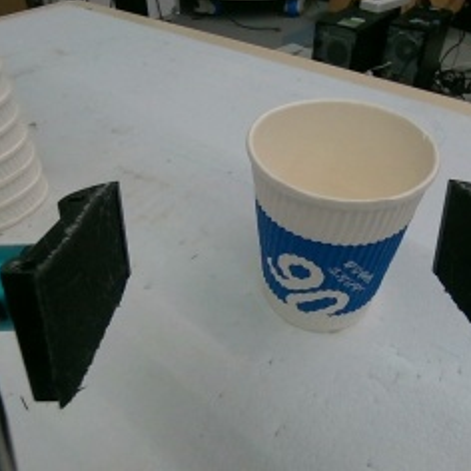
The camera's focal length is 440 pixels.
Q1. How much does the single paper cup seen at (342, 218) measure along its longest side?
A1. 0.104 metres

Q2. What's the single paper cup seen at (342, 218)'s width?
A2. 0.066 metres

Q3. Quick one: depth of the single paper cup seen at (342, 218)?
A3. 0.154 metres

